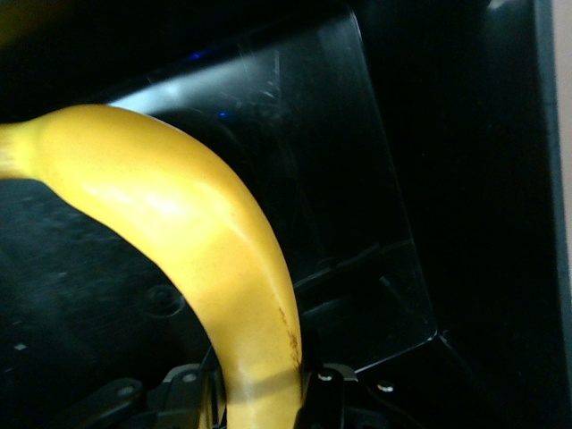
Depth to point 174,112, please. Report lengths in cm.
It's 16.5 cm away.
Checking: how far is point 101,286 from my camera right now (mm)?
190 mm or so.
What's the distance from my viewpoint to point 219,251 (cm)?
That's 10.4 cm.
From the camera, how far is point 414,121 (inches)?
I'd estimate 6.2 in.
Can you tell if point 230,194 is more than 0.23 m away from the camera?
No
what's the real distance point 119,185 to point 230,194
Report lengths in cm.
3.0 cm
